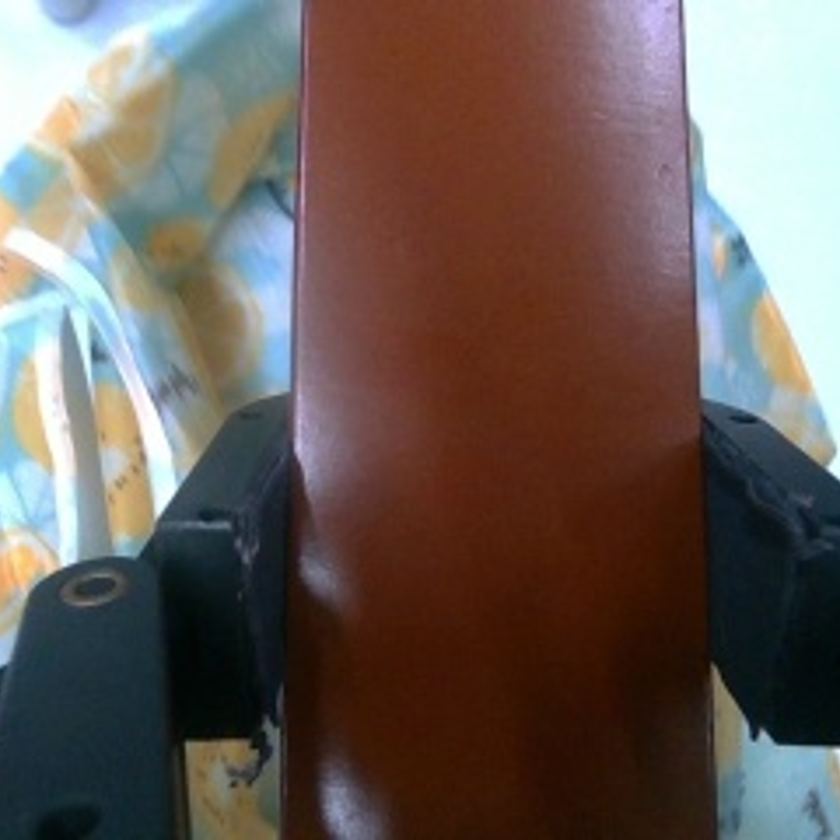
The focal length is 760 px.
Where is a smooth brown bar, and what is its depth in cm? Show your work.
Location: (488, 351)
Endpoints: (299, 419), (698, 419)
Apparent size = 698 - 299 = 399 px
Real size: about 4.1 cm
Depth = focal length * real size / apparent size = 760 * 4.1 / 399 = 7.8 cm
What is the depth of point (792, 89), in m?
0.33
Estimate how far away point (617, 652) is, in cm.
7.5
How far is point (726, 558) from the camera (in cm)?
7.4
